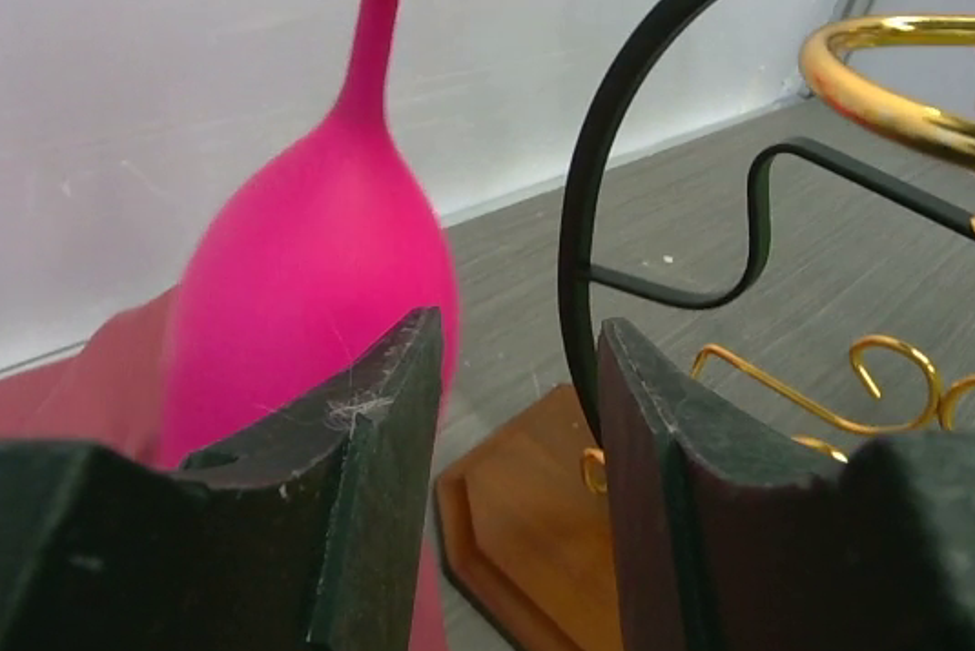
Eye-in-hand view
> tcp to the red cloth at (97,394) along the approach axis, how far
A: 4.7 inches
B: 2.2 inches
C: 1.0 inches
B
> Tell me the sideways offset of the red cloth at (97,394) relative to the end effector.
A: right by 6.9 inches
B: left by 6.9 inches
B
